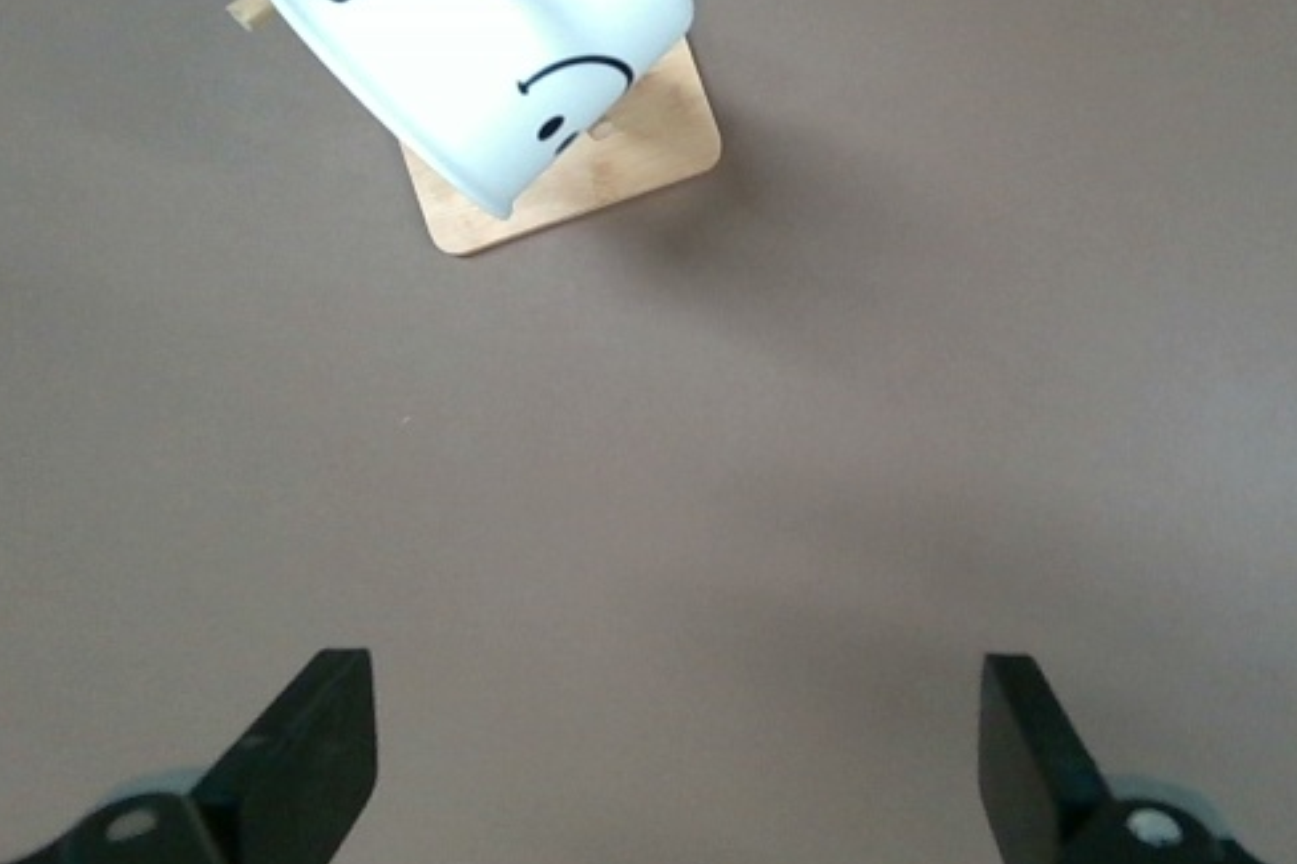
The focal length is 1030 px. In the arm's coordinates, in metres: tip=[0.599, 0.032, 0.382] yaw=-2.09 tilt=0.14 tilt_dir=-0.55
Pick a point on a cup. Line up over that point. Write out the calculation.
Cup: at (479, 30)
Going straight down, the gripper lands at: (723, 473)
Error right in the picture: about -0.054 m
Error up in the picture: about 0.142 m
Picture right, in the arm's axes = (cos(yaw), sin(yaw)) = (cos(-2.09), sin(-2.09)) = (-0.496, -0.868)
Picture up, in the arm's axes = (-sin(yaw), cos(yaw)) = (0.868, -0.496)
Move = error right * picture right + error up * picture up = -0.054 * (-0.496, -0.868) + 0.142 * (0.868, -0.496) = (0.150, -0.024) m
Target = tip + move = (0.599, 0.032) + (0.150, -0.024) = (0.749, 0.008) m
Distance to move = sqrt(0.150^2 + (-0.024)^2) = 0.152 m
Lined up before the move (within 0.02 m)? 0.152 >= 0.02, so no
